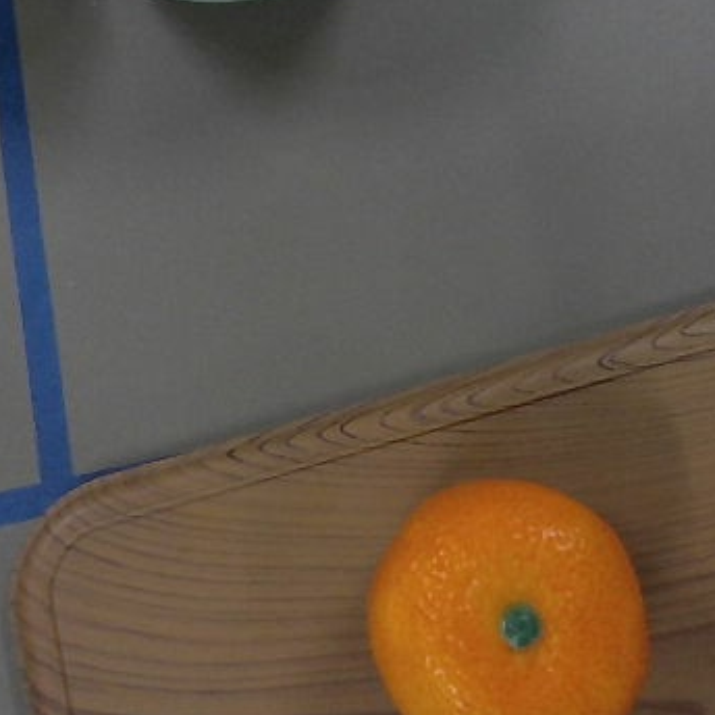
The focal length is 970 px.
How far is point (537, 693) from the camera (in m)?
0.223
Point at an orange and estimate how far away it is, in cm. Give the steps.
Location: (510, 649)
Edge pixels: (368, 617), (645, 617)
Size in the image = 645 - 368 = 277 px
Actual size ≈ 6.7 cm
Distance from the camera = focal length * actual size / size in the image = 970 * 6.7 / 277 = 23.5 cm
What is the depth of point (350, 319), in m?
0.309
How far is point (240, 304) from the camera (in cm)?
31.1
